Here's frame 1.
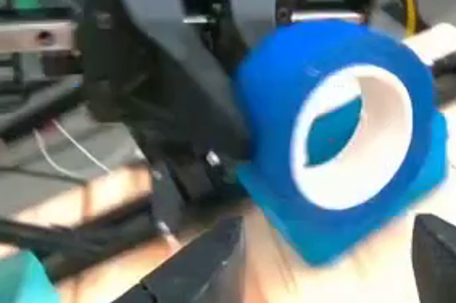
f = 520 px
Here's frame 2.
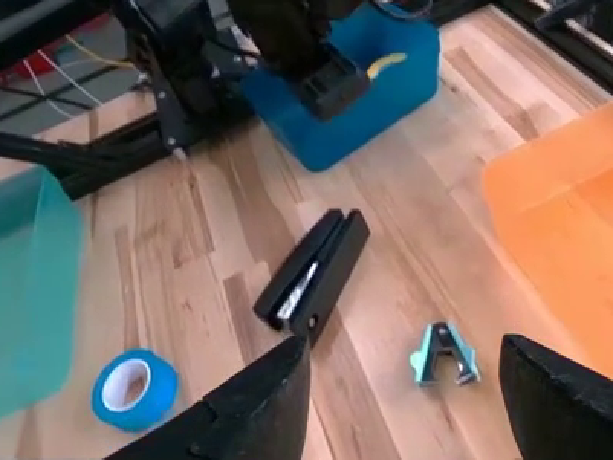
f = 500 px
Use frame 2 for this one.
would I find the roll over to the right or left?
left

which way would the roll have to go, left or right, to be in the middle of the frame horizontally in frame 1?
left

